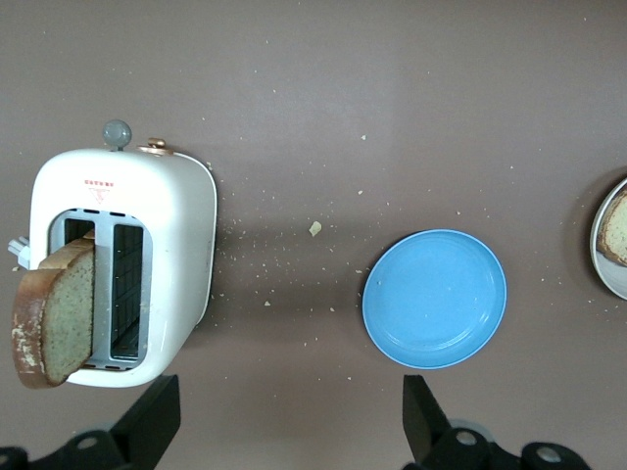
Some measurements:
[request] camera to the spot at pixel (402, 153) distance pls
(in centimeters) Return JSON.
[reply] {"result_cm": 49.4}
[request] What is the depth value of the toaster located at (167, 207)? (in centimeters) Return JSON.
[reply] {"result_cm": 32.9}
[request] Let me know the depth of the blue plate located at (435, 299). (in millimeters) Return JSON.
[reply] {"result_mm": 532}
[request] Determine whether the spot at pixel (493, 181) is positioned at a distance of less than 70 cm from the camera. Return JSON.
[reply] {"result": true}
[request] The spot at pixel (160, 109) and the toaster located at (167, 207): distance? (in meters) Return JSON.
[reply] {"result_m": 0.198}
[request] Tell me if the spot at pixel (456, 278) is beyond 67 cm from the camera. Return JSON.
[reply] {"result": false}
